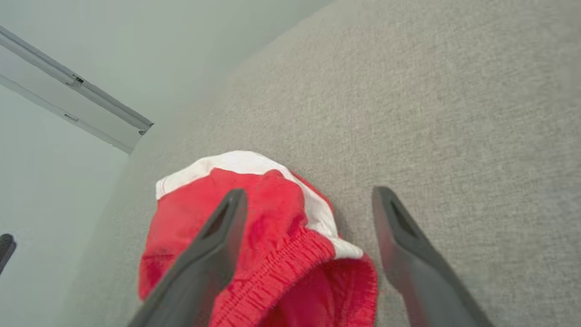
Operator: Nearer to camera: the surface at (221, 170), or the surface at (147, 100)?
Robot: The surface at (221, 170)
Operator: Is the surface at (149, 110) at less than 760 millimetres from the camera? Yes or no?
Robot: No
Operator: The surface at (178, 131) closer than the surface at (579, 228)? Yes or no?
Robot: No
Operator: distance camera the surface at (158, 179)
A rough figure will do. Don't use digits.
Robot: Four hundred forty-one millimetres
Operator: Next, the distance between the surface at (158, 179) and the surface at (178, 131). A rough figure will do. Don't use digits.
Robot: Eighty-six millimetres
